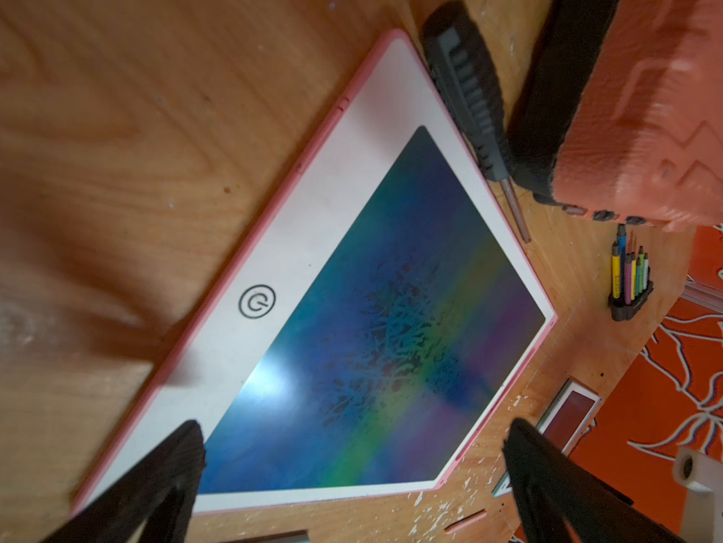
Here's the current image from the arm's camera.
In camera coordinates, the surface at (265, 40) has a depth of 0.080 m.
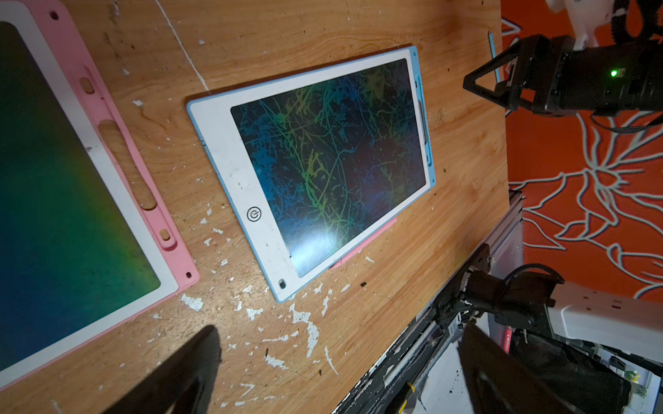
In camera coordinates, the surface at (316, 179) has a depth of 0.255 m.
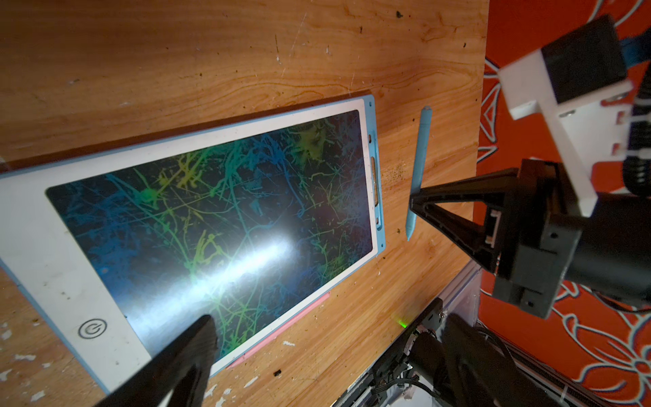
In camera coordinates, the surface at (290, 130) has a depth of 0.198 m.
